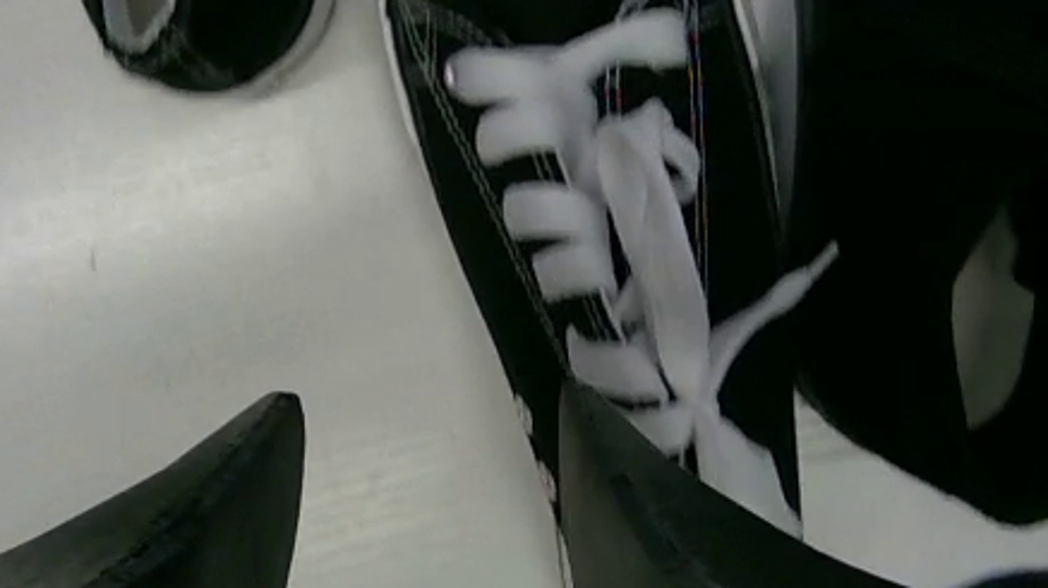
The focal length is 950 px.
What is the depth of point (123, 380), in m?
0.27
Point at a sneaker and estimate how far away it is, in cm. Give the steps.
Location: (567, 27)
Opposite edges: (443, 208), (763, 106)
Apparent size = sqrt((763 - 443)^2 + (208 - 106)^2) = 336 px
Physical size: about 8.0 cm
Distance from the camera = focal length * physical size / apparent size = 950 * 8.0 / 336 = 22.6 cm
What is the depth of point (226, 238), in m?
0.27
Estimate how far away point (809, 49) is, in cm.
21.9
